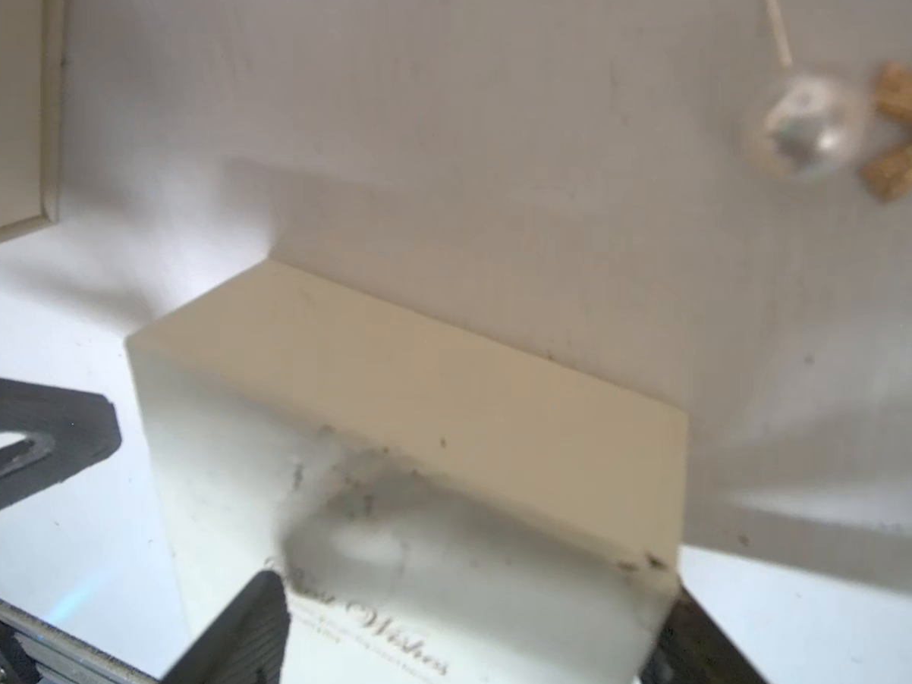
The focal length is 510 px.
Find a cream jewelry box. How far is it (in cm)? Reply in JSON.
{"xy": [420, 431], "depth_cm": 7.8}
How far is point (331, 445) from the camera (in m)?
0.078
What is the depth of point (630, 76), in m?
0.071
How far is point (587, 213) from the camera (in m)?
0.081
